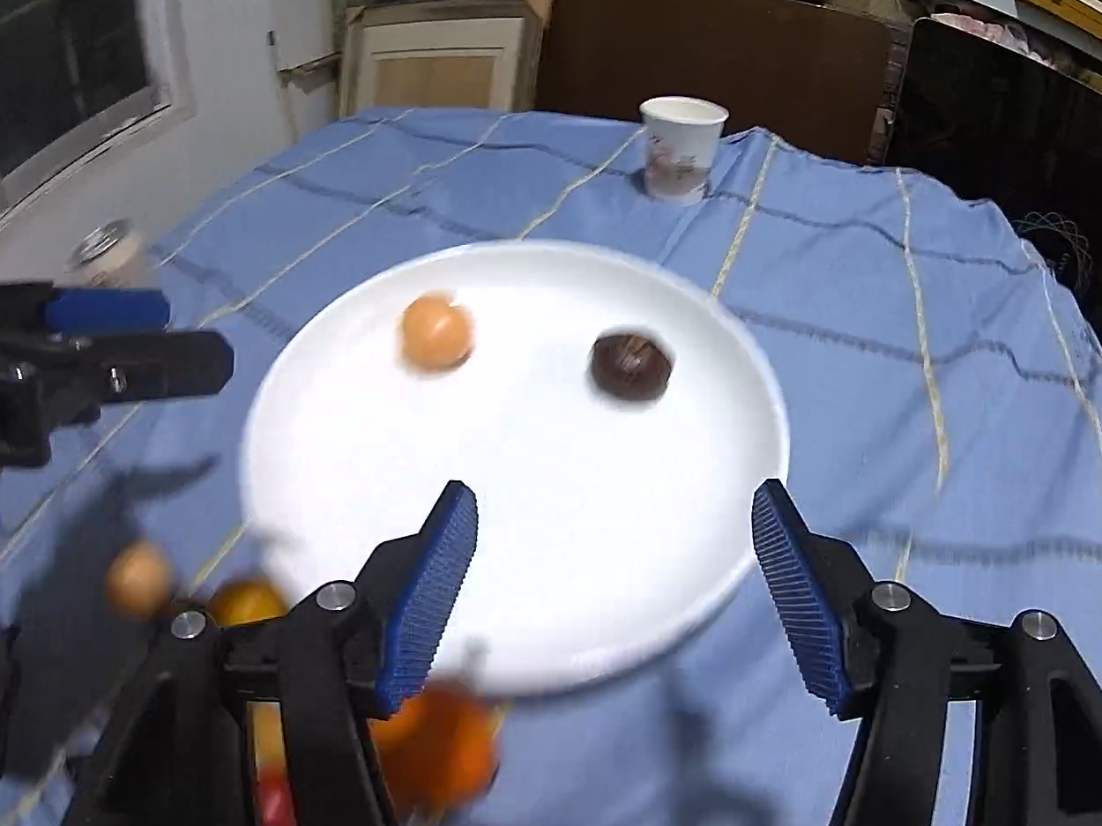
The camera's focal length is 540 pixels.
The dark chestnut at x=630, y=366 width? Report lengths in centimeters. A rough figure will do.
4 centimeters, roughly.
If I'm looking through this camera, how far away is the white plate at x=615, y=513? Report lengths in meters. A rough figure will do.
It's roughly 0.24 meters from the lens.
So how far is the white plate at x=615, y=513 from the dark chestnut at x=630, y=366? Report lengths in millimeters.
Looks like 76 millimeters.
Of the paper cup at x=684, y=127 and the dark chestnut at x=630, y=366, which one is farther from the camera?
The paper cup is the more distant one.
